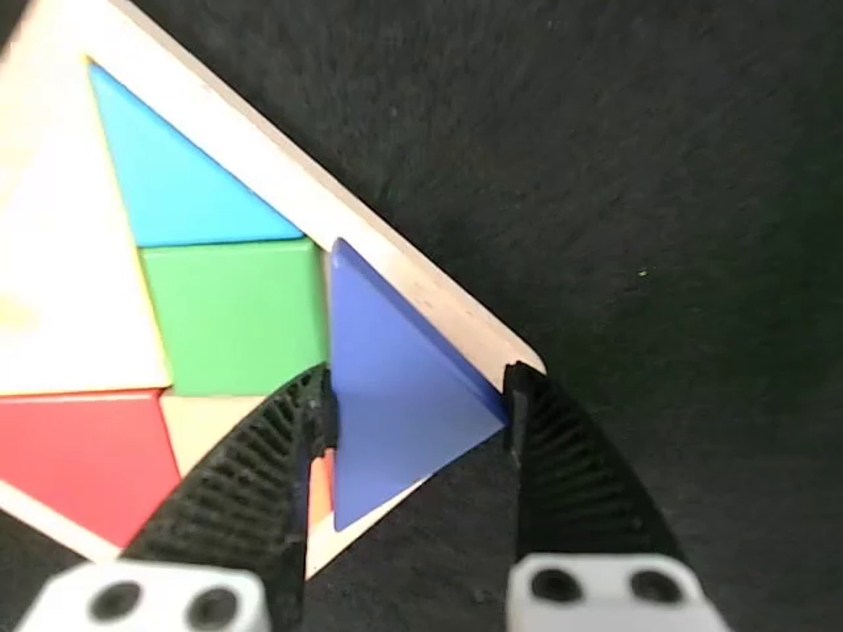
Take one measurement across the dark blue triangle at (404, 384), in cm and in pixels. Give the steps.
Actual span ≈ 3.2 cm
Opposite edges: (332, 386), (489, 383)
Span in the image = √((489 - 332)² + (386 - 383)²) = 157 px
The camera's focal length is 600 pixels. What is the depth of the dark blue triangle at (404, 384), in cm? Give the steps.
Depth = focal length · actual span / span in the image = 600 · 3.2 / 157 = 12.2 cm
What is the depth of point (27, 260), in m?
0.127
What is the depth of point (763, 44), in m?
0.112
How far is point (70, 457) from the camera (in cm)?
14.6
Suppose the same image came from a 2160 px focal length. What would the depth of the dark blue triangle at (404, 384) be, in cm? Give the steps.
Depth = focal length · actual span / span in the image = 2160 · 3.2 / 157 = 44.0 cm
